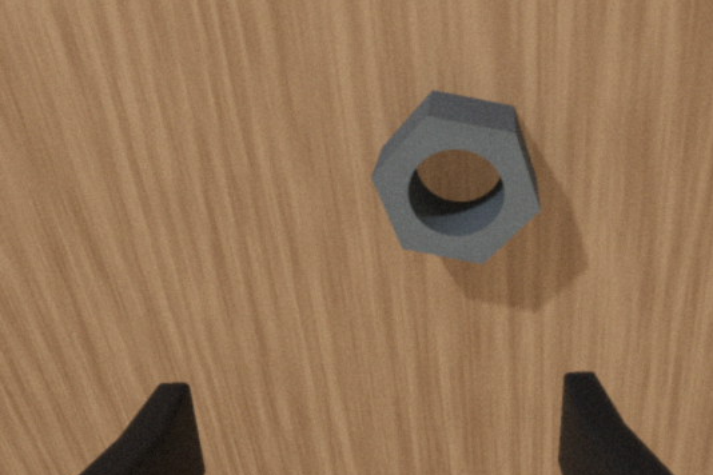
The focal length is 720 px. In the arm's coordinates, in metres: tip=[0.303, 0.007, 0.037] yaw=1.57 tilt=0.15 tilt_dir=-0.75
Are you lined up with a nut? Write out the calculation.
Nut: at (449, 218)
Where the gripper would land: (415, 242)
Offset right in the image: about 0.011 m
Offset up in the image: about 0.014 m
Image right, in the arm's axes = (cos(yaw), sin(yaw)) = (cos(1.57), sin(1.57)) = (0.001, 1.000)
Image up, in the arm's axes = (-sin(yaw), cos(yaw)) = (-1.000, 0.001)
Move = offset right * image right + offset up * image up = 0.011 * (0.001, 1.000) + 0.014 * (-1.000, 0.001) = (-0.014, 0.011) m
New position = tip + move = (0.303, 0.007) + (-0.014, 0.011) = (0.289, 0.018) m
Length of the move = sqrt((-0.014)^2 + 0.011^2) = 0.018 m
Lined up (within 0.02 m)? 0.018 < 0.02, so yes
